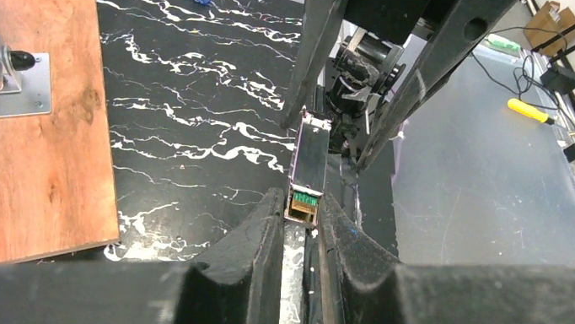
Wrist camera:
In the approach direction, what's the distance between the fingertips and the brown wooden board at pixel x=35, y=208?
The remaining forward travel before the fingers are even with the brown wooden board at pixel x=35, y=208 is 10.9 cm.

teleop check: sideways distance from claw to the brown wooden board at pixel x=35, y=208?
The TCP must translate sideways to align with the brown wooden board at pixel x=35, y=208, by 27.4 cm to the left.

